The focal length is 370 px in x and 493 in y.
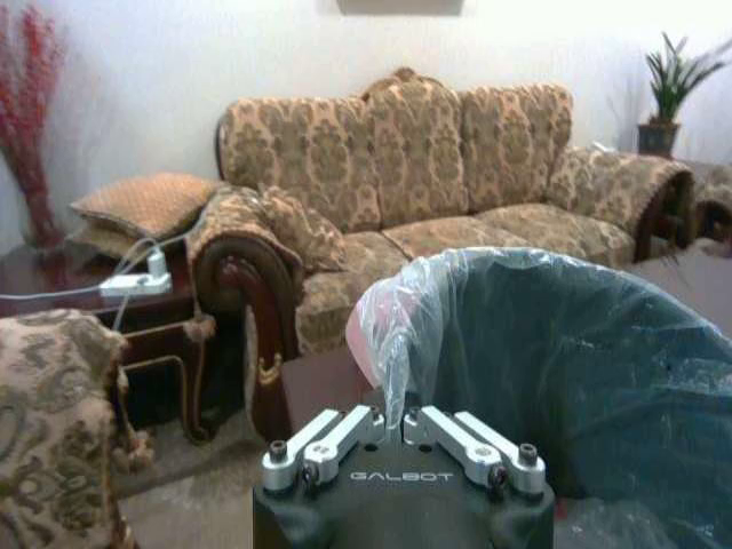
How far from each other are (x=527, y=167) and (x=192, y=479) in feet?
6.706

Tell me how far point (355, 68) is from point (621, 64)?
2008mm

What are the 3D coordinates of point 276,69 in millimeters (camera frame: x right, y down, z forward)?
(-501, -826, 1958)

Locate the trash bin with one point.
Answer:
(549, 355)

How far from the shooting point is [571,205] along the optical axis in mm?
2071

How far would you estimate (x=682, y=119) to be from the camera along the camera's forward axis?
299.6 centimetres

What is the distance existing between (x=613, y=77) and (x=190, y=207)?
288.9 cm

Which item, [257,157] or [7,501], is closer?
[7,501]

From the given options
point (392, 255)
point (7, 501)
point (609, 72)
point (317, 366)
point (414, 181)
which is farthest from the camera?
point (609, 72)

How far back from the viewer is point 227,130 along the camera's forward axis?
5.545 ft

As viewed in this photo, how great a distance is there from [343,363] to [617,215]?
1.621 metres

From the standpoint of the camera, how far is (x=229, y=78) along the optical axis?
1.897 metres

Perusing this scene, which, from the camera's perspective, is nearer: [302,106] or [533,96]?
[302,106]

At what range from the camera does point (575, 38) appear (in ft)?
8.160

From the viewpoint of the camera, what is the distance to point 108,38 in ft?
5.581

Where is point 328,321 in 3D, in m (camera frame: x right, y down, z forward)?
(-0.153, 0.121, 1.355)

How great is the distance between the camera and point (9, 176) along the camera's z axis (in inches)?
66.60

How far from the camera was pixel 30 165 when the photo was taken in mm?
1578
